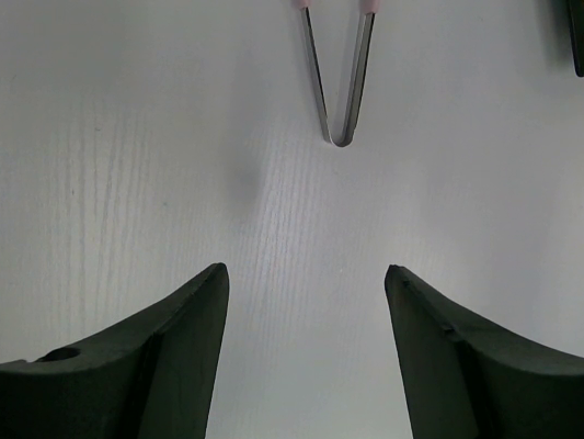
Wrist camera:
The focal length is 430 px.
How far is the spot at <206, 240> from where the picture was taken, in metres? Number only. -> 0.278
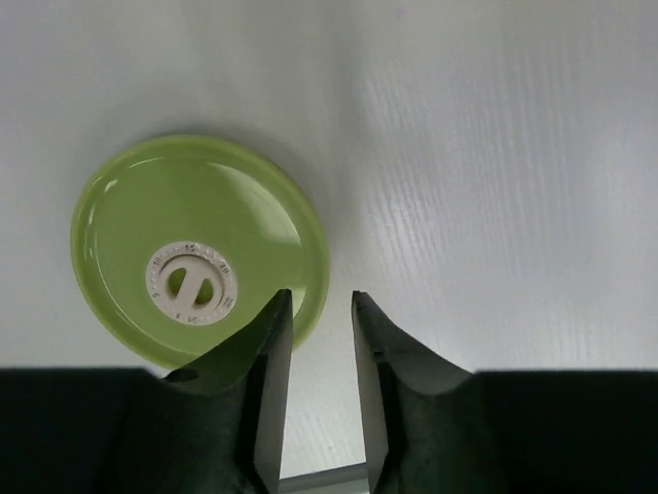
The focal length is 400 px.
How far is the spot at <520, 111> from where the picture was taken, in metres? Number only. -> 0.166
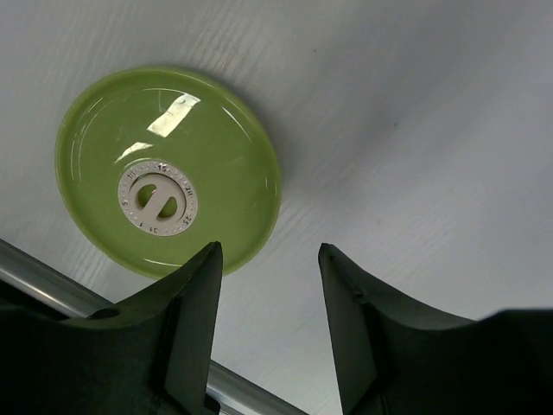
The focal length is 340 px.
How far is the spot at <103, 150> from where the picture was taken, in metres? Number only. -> 0.166
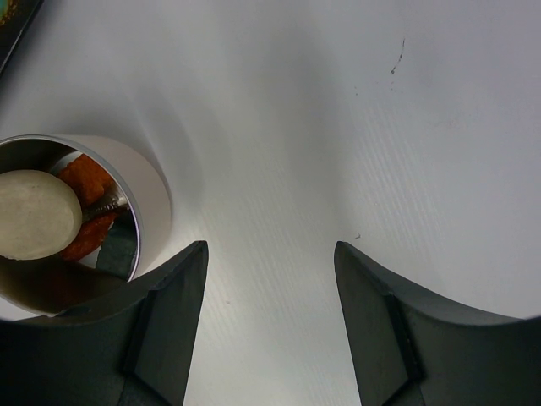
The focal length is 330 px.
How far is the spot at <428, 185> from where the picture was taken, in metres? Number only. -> 0.244
